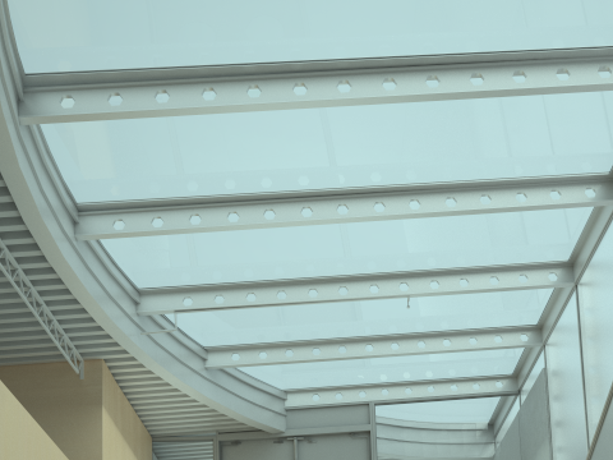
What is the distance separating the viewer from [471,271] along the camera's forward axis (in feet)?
36.5

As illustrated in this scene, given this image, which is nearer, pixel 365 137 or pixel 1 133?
pixel 1 133

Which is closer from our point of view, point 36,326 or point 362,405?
point 36,326

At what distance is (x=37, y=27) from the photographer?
750 centimetres

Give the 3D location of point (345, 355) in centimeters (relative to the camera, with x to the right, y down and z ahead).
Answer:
(42, 136, 1258)

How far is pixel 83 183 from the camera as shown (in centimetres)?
919

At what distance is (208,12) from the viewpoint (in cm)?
746

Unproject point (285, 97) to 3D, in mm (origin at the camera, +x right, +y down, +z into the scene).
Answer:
(-120, -823, 7973)

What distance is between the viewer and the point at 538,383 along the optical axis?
12735mm

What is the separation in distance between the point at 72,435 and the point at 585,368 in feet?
16.6

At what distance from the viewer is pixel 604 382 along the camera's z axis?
9.80 m

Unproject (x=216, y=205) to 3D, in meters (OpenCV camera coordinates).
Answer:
(-0.72, -0.17, 9.54)

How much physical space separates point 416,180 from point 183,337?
3.75 metres

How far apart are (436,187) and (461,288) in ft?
5.92

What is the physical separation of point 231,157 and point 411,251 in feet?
7.77

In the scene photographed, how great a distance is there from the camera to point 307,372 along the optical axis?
13.6m

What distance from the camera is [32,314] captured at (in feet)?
33.5

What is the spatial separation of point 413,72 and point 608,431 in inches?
185

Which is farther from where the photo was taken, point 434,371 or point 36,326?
point 434,371

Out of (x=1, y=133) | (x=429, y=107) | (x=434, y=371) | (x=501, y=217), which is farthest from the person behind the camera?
(x=434, y=371)

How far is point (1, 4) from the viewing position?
7.18 meters

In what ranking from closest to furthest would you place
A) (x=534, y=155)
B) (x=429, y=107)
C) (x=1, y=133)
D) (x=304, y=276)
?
(x=1, y=133), (x=429, y=107), (x=534, y=155), (x=304, y=276)

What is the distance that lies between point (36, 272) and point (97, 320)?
3.01 ft
